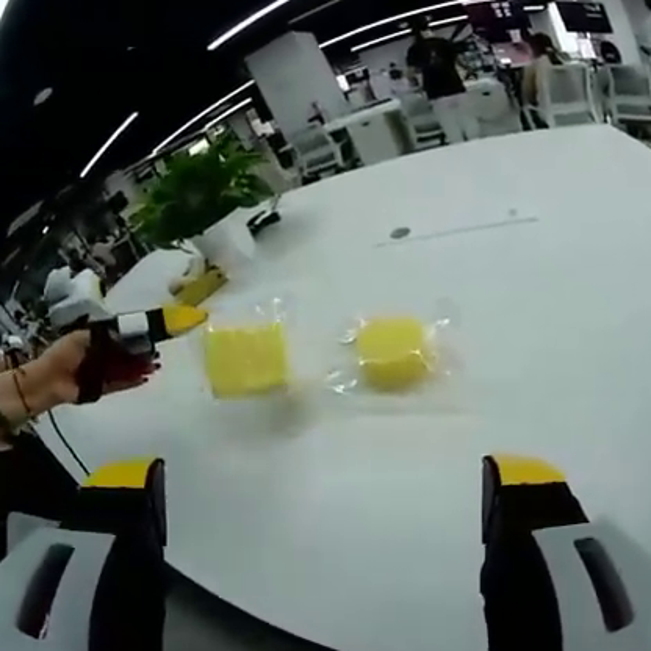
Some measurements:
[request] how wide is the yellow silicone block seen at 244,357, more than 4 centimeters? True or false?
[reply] True.
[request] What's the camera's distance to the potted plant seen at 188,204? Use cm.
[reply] 68.1 centimeters.
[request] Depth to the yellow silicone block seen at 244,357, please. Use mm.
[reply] 341 millimeters.
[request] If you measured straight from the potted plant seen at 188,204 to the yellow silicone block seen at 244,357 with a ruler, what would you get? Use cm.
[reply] 50.5 centimeters.
